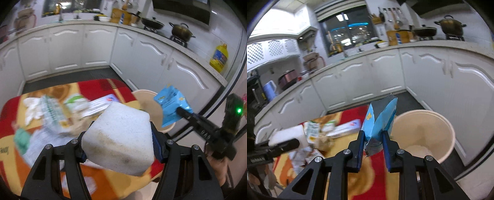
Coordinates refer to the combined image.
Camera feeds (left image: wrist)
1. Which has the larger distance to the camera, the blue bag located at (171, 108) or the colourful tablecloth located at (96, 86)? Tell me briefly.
The colourful tablecloth lies farther out.
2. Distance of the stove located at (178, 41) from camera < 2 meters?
Yes.
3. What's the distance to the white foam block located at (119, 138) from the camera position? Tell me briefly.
Around 0.073 meters.
